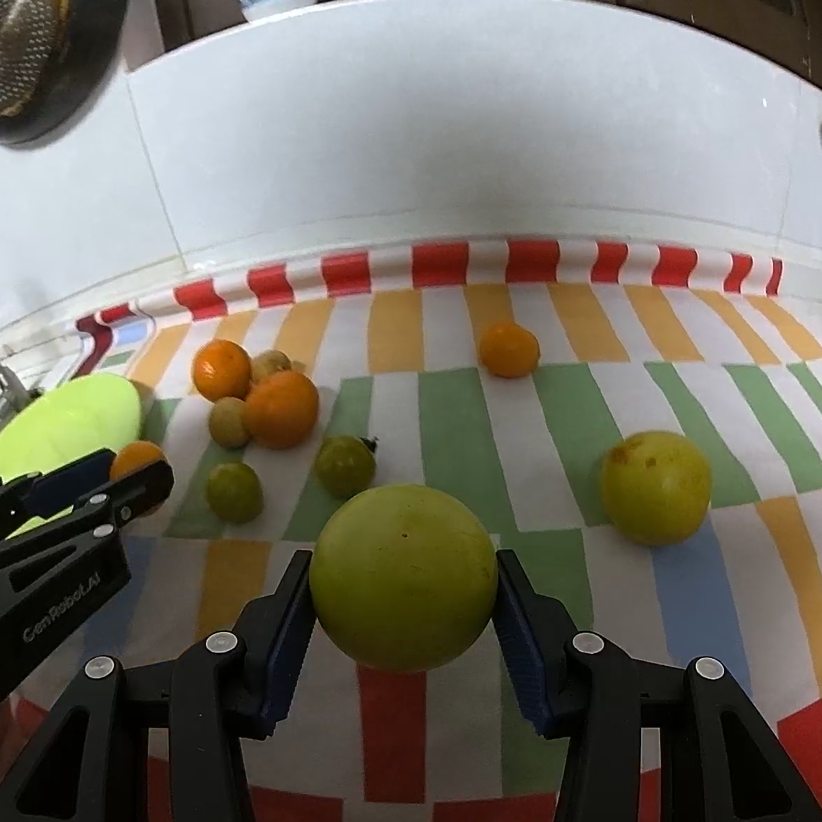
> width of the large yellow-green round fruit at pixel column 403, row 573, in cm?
From the image, the width of the large yellow-green round fruit at pixel column 403, row 573 is estimated at 4.4 cm.
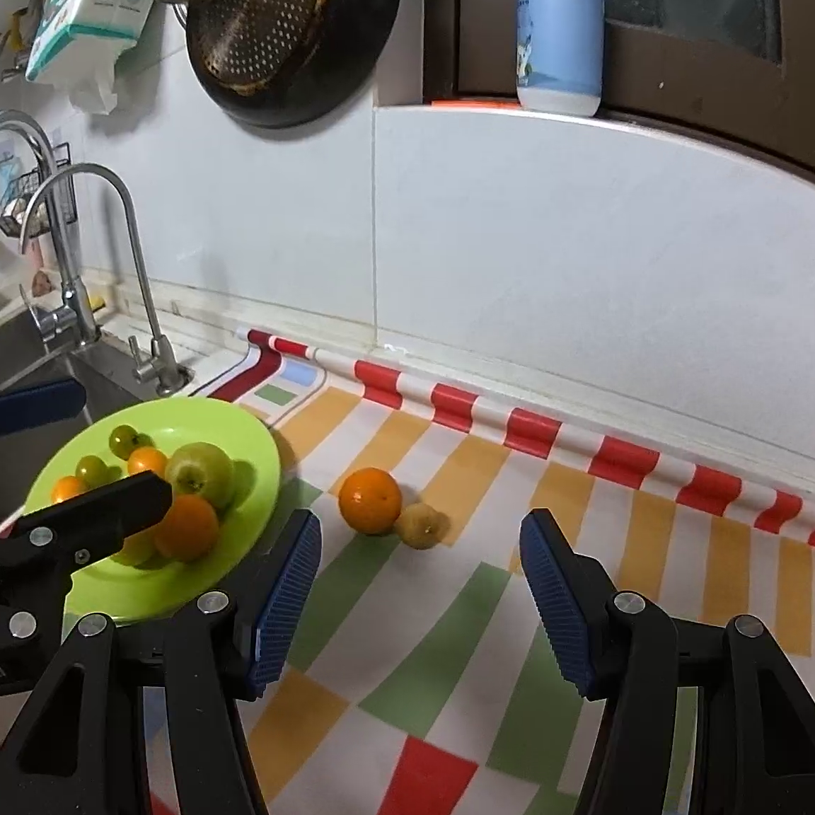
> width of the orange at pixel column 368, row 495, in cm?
From the image, the width of the orange at pixel column 368, row 495 is estimated at 3.9 cm.
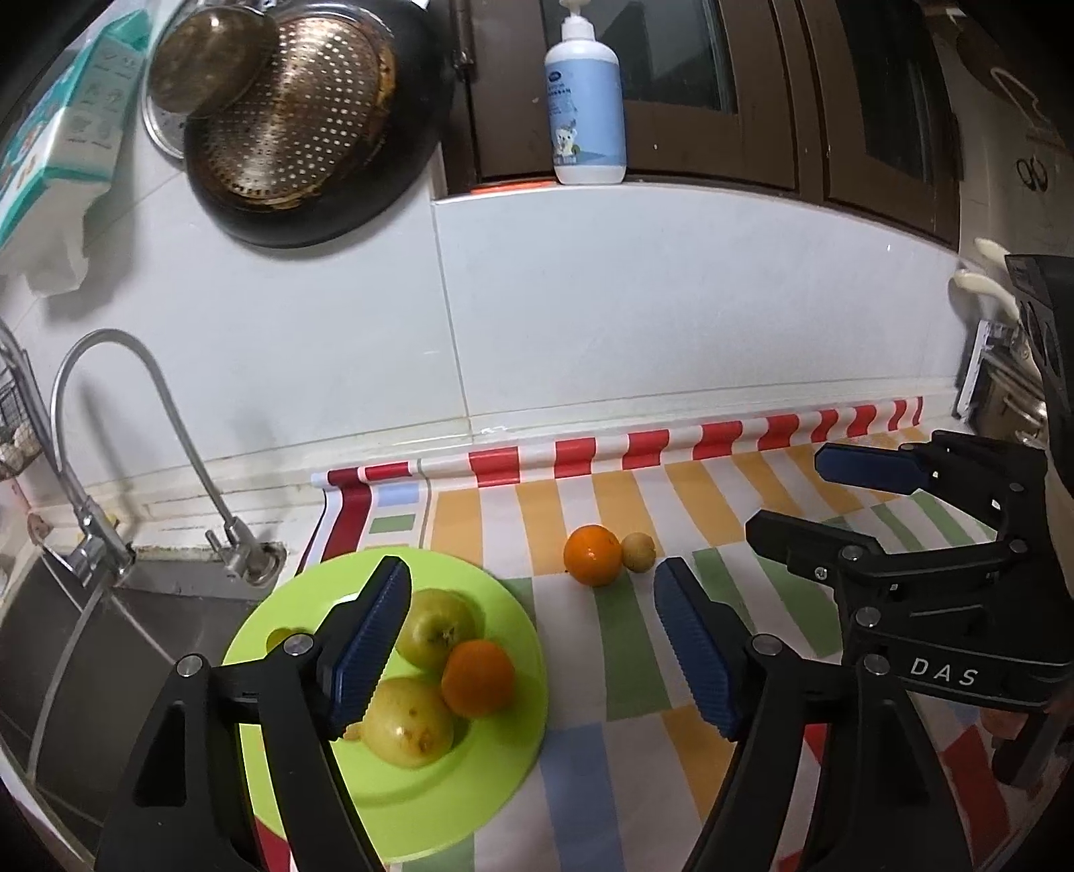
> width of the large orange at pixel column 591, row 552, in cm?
From the image, the width of the large orange at pixel column 591, row 552 is estimated at 3.8 cm.
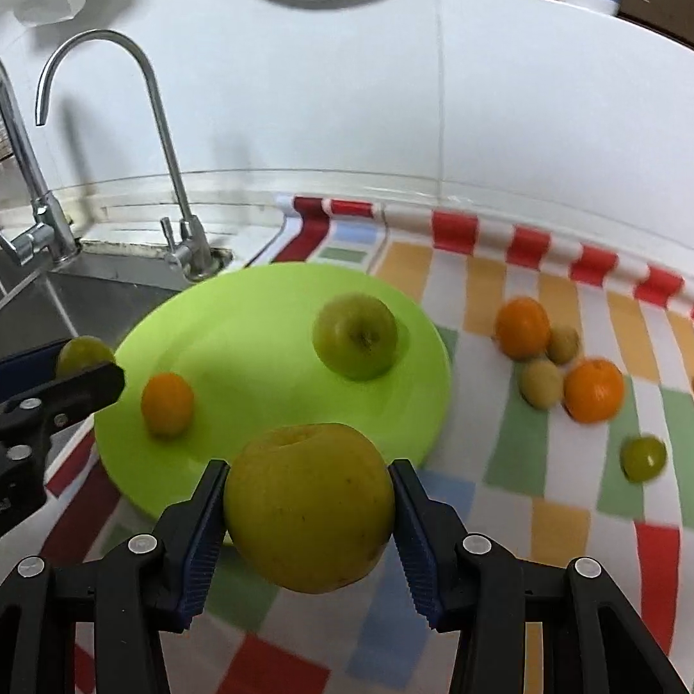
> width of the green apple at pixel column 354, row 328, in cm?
From the image, the width of the green apple at pixel column 354, row 328 is estimated at 4.8 cm.
